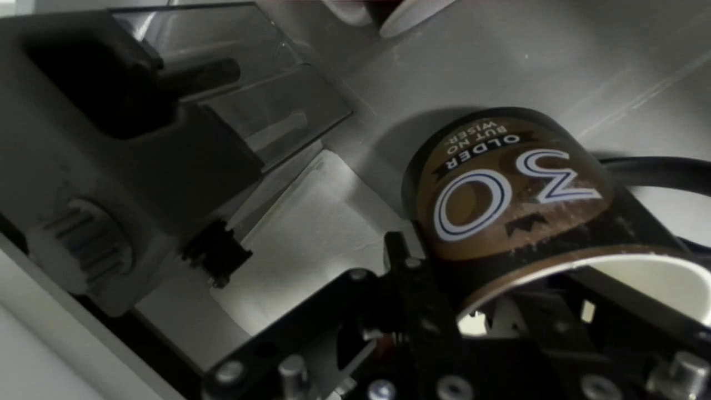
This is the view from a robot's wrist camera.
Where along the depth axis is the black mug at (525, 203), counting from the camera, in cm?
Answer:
~12.0 cm.
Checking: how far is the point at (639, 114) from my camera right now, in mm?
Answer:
~179 mm.
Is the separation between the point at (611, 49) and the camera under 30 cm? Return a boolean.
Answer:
True
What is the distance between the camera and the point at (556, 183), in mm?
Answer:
~122 mm.
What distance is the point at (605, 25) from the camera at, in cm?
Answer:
~16.9 cm.
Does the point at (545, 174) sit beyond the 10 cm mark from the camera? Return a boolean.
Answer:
True
